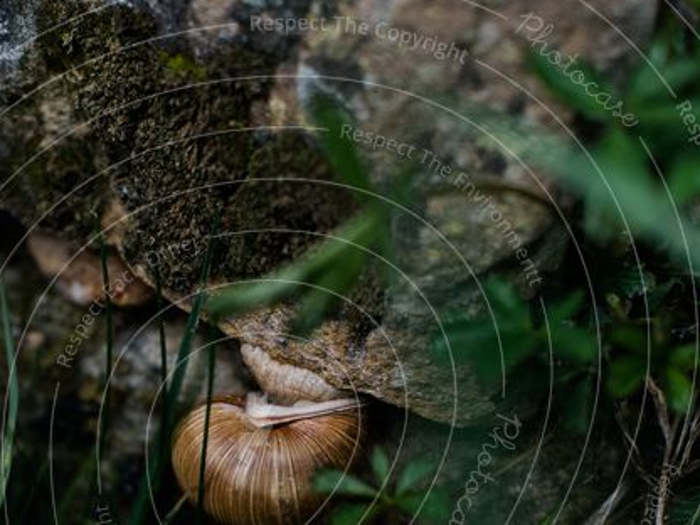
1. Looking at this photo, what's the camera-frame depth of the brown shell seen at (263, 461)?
about 32.9cm
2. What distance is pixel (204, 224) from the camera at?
about 32.2cm
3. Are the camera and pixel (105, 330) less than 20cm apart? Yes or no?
no
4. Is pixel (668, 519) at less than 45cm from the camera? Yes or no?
yes
